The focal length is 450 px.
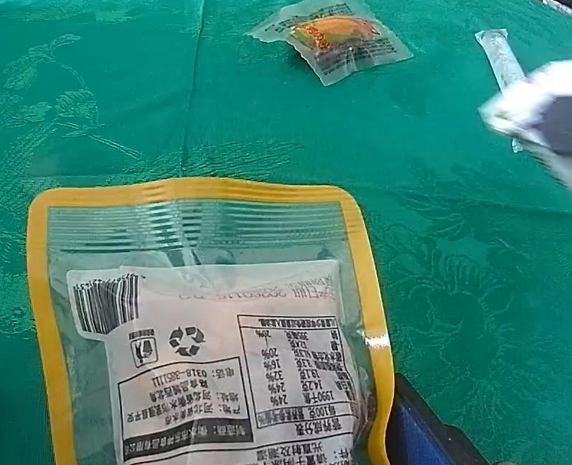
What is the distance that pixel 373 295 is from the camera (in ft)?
0.38

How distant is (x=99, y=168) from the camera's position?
0.482 feet

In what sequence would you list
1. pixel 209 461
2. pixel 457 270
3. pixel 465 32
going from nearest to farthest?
pixel 209 461 → pixel 457 270 → pixel 465 32

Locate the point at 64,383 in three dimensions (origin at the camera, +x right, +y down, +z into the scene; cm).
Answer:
(-4.9, 3.5, 8.8)

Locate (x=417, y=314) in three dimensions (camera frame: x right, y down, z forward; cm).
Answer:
(4.2, 2.5, 13.6)

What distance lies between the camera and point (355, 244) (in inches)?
4.89

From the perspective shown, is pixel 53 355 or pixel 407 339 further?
pixel 407 339

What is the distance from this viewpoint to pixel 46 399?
96mm

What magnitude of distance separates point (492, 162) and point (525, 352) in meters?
0.10

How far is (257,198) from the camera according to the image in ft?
0.40

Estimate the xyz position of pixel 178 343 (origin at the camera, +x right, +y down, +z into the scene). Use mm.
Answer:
(-23, 24, 91)

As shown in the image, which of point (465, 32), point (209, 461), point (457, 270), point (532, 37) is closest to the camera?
point (209, 461)

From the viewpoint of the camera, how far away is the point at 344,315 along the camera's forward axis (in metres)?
0.11

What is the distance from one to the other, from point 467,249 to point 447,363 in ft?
0.16

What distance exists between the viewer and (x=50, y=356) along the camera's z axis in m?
0.09

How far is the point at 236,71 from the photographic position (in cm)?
20.0

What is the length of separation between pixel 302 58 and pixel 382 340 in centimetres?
16.0

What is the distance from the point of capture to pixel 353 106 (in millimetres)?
199

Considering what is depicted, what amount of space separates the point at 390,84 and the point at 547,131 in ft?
0.37

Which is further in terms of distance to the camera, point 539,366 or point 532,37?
point 532,37

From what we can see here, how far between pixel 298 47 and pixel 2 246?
159 mm

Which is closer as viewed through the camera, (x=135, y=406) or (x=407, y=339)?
(x=135, y=406)

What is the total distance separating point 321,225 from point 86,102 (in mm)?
116
